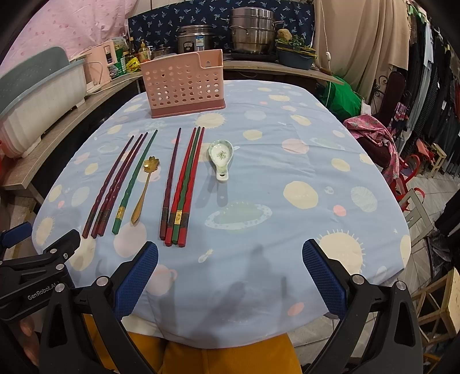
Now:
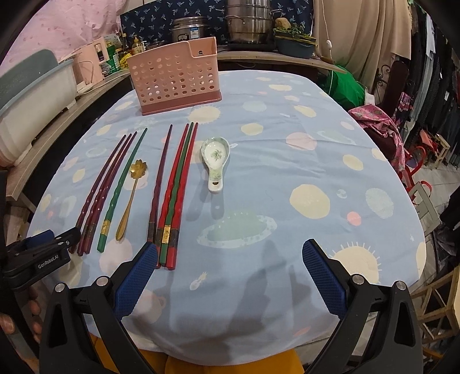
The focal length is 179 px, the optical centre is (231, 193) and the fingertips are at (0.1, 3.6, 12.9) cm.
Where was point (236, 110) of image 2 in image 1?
[239, 118]
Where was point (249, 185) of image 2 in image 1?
[249, 180]
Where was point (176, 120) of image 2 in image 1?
[184, 124]
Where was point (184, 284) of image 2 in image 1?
[193, 258]
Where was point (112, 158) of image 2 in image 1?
[124, 154]
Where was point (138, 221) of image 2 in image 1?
[152, 207]
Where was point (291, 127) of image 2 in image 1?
[287, 134]
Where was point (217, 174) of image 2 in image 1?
[223, 170]
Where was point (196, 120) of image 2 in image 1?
[202, 125]
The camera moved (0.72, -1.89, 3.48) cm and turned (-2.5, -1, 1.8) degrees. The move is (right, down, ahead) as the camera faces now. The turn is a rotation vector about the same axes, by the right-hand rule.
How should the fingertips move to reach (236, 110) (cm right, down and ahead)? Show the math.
Match in image 1: (239, 118)
Lens distortion: small
Without the rotation = (239, 118) rotated by (2.5, 1, -1.8) degrees = (240, 108)
Parallax in x = 240 - 236 = 4 px, too small to triangulate
Depth by eye: about 30.8 cm
Right of the camera: about 1.0 cm
Down from the camera: about -15.4 cm
From the fingertips = (right, down, depth) - fingertips = (1.0, -15.4, 30.8) - (0.1, 3.6, 12.9) = (0.9, -19.0, 17.9) cm
Between the fingers? no
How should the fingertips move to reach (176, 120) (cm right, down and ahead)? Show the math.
Match in image 1: (184, 124)
Lens distortion: small
Without the rotation = (184, 124) rotated by (2.5, 1, -1.8) degrees = (184, 117)
Parallax in x = 184 - 176 = 8 px, too small to triangulate
Depth by eye: about 30.3 cm
Right of the camera: about -10.2 cm
Down from the camera: about -13.5 cm
From the fingertips = (right, down, depth) - fingertips = (-10.2, -13.5, 30.3) - (0.1, 3.6, 12.9) = (-10.3, -17.1, 17.4) cm
Between the fingers? no
